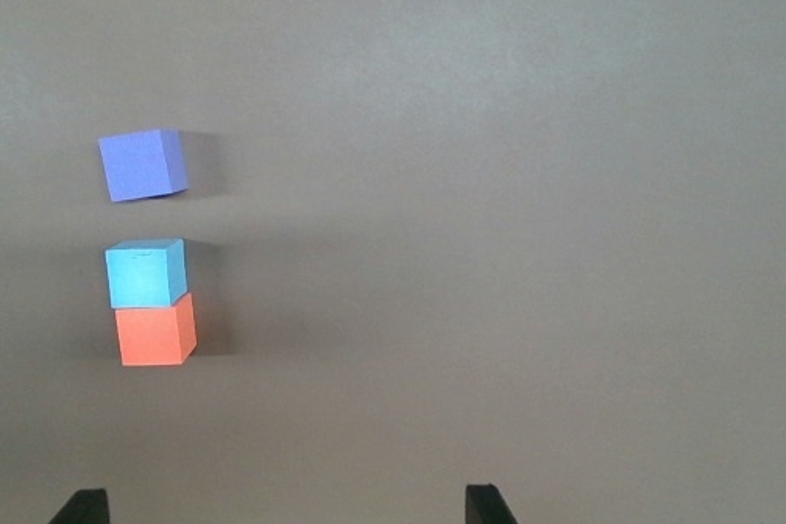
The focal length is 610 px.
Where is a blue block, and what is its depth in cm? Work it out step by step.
Position in the image: (145, 270)
Edges: (108, 275), (185, 271)
Size in pixels = √((185 - 108)² + (275 - 271)²) = 77 px
Actual size ≈ 7.5 cm
Distance from the camera = focal length × actual size / size in pixels = 610 × 7.5 / 77 = 59.4 cm
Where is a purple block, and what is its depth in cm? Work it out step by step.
Position in the image: (142, 161)
Edges: (105, 171), (182, 158)
Size in pixels = √((182 - 105)² + (171 - 158)²) = 78 px
Actual size ≈ 7.4 cm
Distance from the camera = focal length × actual size / size in pixels = 610 × 7.4 / 78 = 57.9 cm
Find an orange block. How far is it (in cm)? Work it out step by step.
Position in the image: (156, 336)
Edges: (119, 336), (194, 327)
Size in pixels = √((194 - 119)² + (336 - 327)²) = 76 px
Actual size ≈ 7.4 cm
Distance from the camera = focal length × actual size / size in pixels = 610 × 7.4 / 76 = 59.4 cm
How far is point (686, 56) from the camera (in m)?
0.576
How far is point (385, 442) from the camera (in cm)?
68.8
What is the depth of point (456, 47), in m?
0.583
